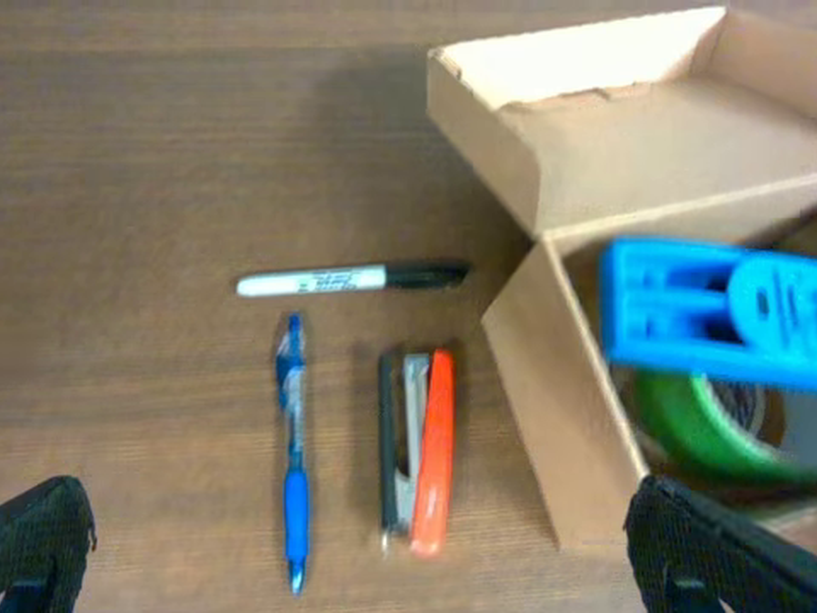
- The orange-and-black stapler at 414,446: still ahead of the fingertips after they advance 4 inches in the direction they face?
= yes
- Which side of the fingers is the black-capped marker at 351,278 on, and how far over? Answer in inches. Positive means right.
= -0.3
- I want to know the distance between the gripper fingertips and the blue pen at 293,452. Answer in inches.
= 8.0
- Exercise: find the lateral displacement from the fingertips to the orange-and-black stapler at 414,446. Answer in inches. Positive means right.
= 1.0
- What forward advance puts the fingertips level with the black-capped marker at 351,278? Answer in inches.
= 9.1
